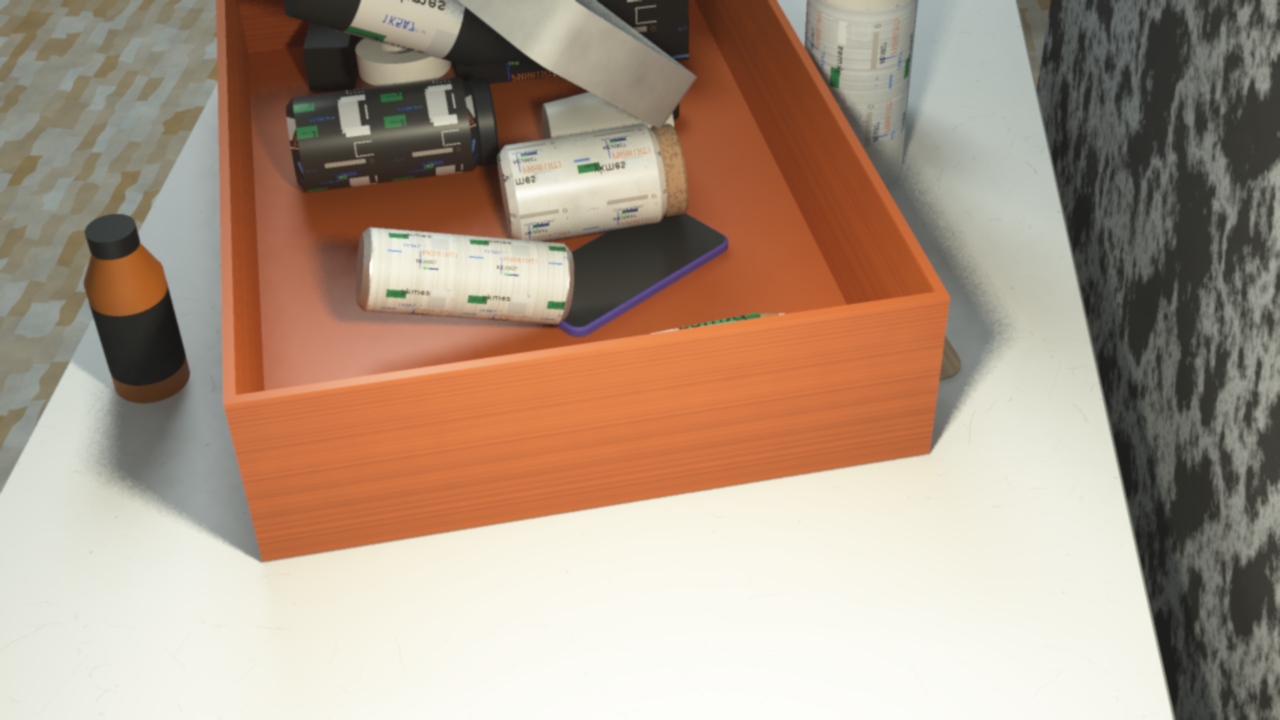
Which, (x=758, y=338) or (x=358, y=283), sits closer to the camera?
(x=758, y=338)

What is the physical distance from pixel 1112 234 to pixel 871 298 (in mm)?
308

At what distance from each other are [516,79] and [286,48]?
20.9 centimetres

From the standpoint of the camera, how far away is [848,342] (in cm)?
91.3

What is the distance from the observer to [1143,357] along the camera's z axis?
1135 mm

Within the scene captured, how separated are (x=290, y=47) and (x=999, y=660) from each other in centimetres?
82.6

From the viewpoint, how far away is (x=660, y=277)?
1.106 meters

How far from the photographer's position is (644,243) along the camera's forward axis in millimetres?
1136

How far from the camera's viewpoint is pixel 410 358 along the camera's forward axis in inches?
41.64

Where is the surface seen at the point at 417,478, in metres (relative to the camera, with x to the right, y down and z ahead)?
(-0.125, 0.067, 0.910)

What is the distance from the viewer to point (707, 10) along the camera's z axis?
1381 millimetres

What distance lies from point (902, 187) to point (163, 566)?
23.53 inches

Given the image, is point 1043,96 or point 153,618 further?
point 1043,96

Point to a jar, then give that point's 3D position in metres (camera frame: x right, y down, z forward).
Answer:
(392,133), at (-0.178, -0.163, 1.168)

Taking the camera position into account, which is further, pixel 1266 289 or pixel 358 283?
pixel 358 283

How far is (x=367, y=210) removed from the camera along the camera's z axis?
1188mm

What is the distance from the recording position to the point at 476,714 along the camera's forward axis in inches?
33.19

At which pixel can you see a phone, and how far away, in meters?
[635,268], 1.114 meters

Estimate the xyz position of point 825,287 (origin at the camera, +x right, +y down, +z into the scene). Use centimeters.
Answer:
(12.7, -4.9, 110.7)
